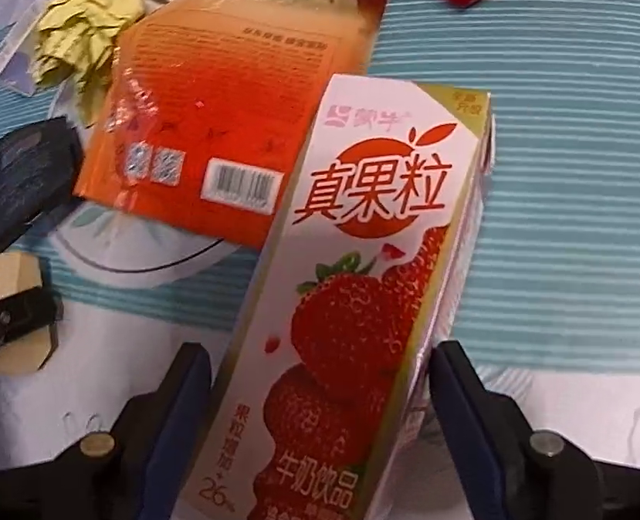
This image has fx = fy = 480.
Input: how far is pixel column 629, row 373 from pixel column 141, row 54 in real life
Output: 22 cm
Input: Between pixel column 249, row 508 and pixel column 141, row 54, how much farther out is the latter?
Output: 7 cm
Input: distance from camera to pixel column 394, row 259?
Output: 11 cm
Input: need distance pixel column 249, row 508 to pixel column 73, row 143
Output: 20 cm
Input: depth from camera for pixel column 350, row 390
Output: 11 cm
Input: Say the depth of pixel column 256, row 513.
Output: 11 cm
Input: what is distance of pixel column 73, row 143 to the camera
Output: 22 cm
